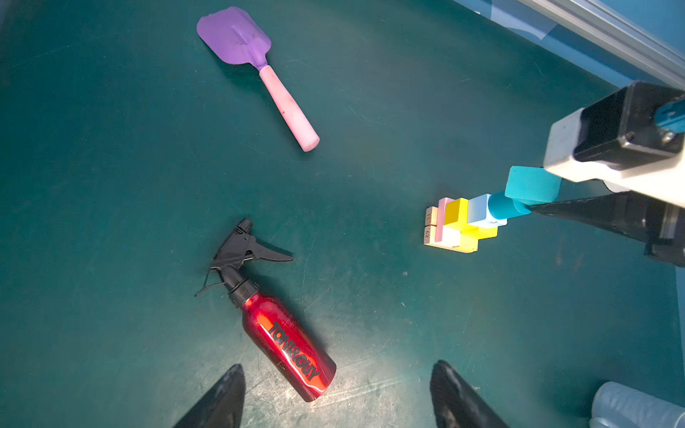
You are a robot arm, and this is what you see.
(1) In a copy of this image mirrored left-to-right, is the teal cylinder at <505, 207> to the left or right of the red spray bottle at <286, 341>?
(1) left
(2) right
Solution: 1
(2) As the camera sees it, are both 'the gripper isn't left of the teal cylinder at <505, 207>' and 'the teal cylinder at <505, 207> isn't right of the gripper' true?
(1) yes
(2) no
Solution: 2
